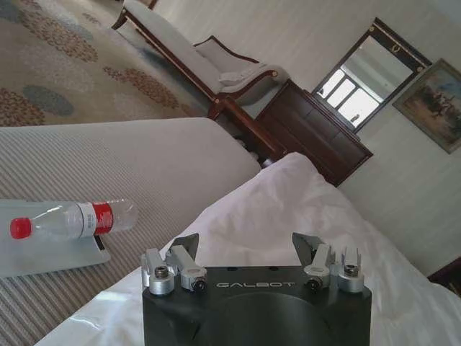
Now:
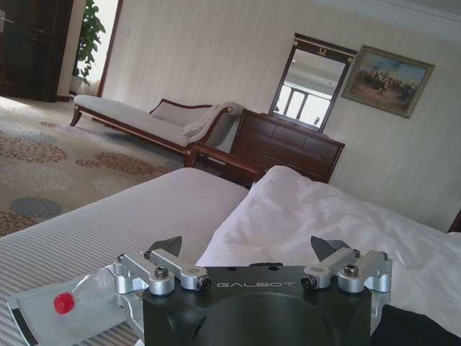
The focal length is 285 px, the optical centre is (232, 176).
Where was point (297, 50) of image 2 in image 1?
[369, 37]
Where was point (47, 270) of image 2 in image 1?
[21, 182]
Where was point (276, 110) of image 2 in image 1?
[320, 92]
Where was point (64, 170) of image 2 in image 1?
[89, 73]
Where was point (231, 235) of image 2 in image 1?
[219, 223]
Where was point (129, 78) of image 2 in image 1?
[186, 0]
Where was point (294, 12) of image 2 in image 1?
out of view
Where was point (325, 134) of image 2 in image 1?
[358, 136]
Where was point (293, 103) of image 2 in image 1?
[339, 91]
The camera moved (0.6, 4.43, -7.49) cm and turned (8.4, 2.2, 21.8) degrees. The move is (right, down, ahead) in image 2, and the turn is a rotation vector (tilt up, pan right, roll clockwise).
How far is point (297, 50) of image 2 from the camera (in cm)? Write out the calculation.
In image 1: (369, 37)
Lens distortion: small
Corrected for the turn = (369, 37) rotated by (-8.4, -2.2, -21.8) degrees = (299, 51)
Parallax in x = 299 - 297 = 2 px, too small to triangulate
Depth by eye ≈ 333.5 cm
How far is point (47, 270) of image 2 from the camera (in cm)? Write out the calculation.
In image 1: (21, 182)
Lens distortion: small
Corrected for the turn = (21, 182) rotated by (-8.4, -2.2, -21.8) degrees = (23, 310)
Parallax in y = 310 - 270 = 40 px
Pixels from centre = 310 - 176 = 134 px
Depth = (focal length · move down - pixels from centre · move ahead) / parallax = (285 · 4.43 - 134 · (-7.49)) / 40 = (1262.55 - (-1003.66)) / 40 = 2266.21 / 40 = 56.7 cm
